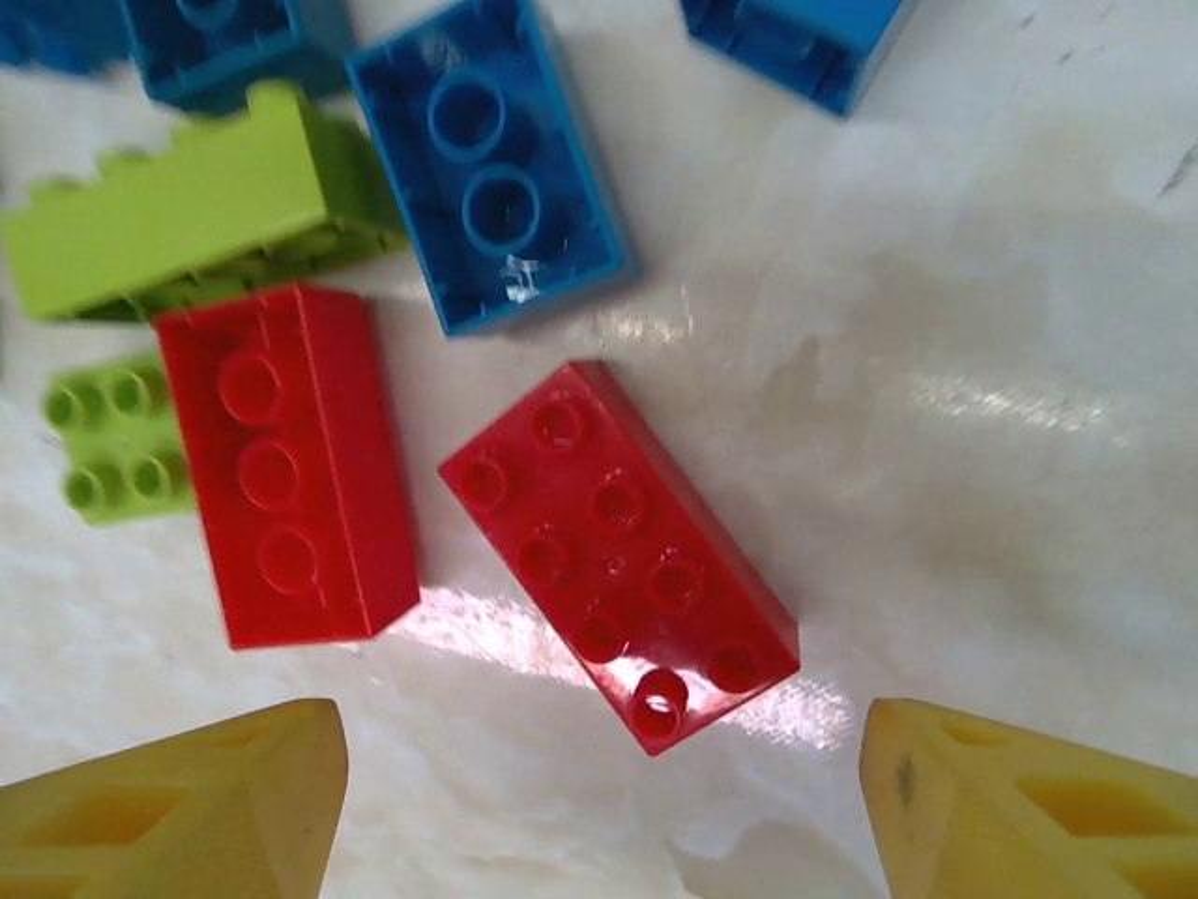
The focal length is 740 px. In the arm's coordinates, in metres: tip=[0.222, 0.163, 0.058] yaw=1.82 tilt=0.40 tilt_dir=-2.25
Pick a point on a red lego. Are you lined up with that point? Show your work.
Red lego: pixel (618, 553)
Going straight down, the gripper lands at: (650, 640)
Offset right in the picture ≈ -0.006 m
Offset up in the picture ≈ 0.015 m
Picture right, in the arm's axes = (cos(yaw), sin(yaw)) = (cos(1.82), sin(1.82)) = (-0.247, 0.969)
Picture up, in the arm's axes = (-sin(yaw), cos(yaw)) = (-0.969, -0.247)
Move = offset right * picture right + offset up * picture up = -0.006 * (-0.247, 0.969) + 0.015 * (-0.969, -0.247) = (-0.013, -0.010) m
New position = tip + move = (0.222, 0.163) + (-0.013, -0.010) = (0.209, 0.153) m
Length of the move = sqrt((-0.013)^2 + (-0.010)^2) = 0.016 m
Lined up (within 0.02 m)? 0.016 < 0.02, so yes
